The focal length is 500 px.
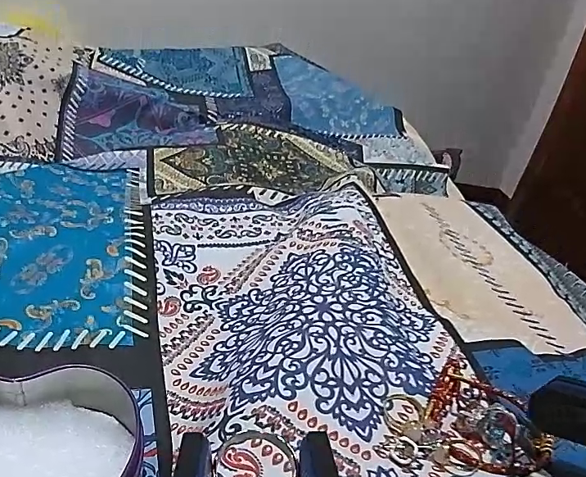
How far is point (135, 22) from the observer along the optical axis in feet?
4.386

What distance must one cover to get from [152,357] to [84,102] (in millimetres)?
464

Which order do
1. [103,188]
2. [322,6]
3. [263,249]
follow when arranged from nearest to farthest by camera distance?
[263,249] → [103,188] → [322,6]

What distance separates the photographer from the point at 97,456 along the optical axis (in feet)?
0.544

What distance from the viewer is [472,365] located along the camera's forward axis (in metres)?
0.247

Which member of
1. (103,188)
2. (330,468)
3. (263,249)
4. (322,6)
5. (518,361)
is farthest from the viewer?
(322,6)

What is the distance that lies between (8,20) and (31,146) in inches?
38.87

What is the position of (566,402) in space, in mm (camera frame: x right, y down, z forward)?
(101, 55, 157)

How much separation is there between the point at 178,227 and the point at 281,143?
0.854 feet

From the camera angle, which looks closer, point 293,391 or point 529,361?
point 293,391

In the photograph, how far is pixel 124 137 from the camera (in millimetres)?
620

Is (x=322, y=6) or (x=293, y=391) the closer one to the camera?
(x=293, y=391)

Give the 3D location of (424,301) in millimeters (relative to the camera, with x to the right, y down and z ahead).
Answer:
(80, 36, 296)

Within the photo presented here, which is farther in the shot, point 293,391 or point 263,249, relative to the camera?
point 263,249

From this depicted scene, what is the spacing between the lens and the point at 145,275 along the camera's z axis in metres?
0.292

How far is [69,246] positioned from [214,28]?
132.7 centimetres

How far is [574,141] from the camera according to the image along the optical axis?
6.249 feet

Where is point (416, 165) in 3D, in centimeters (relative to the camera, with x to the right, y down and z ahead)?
(17.0, -10.3, 68.1)

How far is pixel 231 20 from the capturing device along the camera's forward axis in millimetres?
1449

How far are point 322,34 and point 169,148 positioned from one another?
125.2 cm

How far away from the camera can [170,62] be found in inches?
32.31

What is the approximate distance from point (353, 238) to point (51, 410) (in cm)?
20.3

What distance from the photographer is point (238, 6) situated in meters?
1.433
